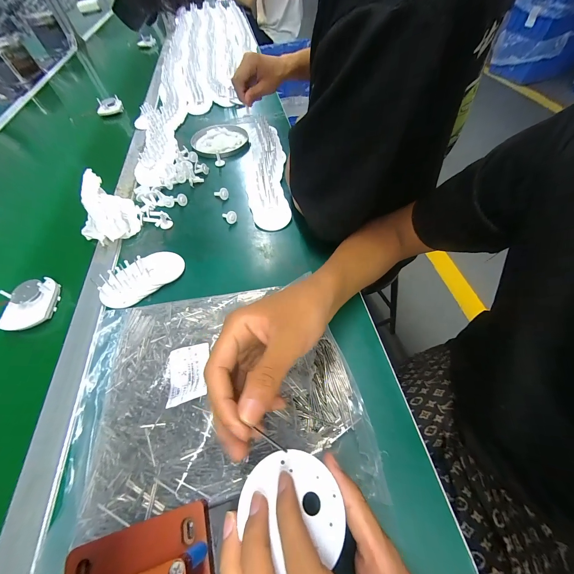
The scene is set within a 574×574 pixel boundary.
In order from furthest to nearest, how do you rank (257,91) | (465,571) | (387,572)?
1. (257,91)
2. (465,571)
3. (387,572)

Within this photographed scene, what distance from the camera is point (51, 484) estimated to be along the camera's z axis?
0.24 m

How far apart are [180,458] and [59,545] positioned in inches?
4.38

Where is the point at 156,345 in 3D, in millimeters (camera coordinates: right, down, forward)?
(-146, 65, 281)

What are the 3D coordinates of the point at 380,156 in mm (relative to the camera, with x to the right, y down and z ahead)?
(107, -148, 287)

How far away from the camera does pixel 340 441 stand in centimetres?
23.8

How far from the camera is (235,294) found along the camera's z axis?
1.093 feet

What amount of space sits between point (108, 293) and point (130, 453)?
0.677 ft

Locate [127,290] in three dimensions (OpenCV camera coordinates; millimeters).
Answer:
(-215, 4, 341)

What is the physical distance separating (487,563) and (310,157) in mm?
463

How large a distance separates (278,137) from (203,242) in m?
0.34

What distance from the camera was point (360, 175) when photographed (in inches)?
12.10

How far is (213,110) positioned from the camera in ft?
2.19

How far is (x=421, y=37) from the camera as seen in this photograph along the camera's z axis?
0.19 metres

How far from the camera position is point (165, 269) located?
36.1 centimetres

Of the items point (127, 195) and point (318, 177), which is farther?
point (127, 195)

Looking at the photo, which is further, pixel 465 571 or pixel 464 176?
pixel 464 176

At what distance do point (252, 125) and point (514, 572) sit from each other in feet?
2.73

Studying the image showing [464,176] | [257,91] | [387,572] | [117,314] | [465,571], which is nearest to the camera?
[387,572]

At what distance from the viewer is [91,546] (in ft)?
0.53

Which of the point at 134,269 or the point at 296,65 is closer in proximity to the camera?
the point at 134,269

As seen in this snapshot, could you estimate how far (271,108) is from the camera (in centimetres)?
65.5

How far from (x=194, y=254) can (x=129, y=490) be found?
0.928 feet
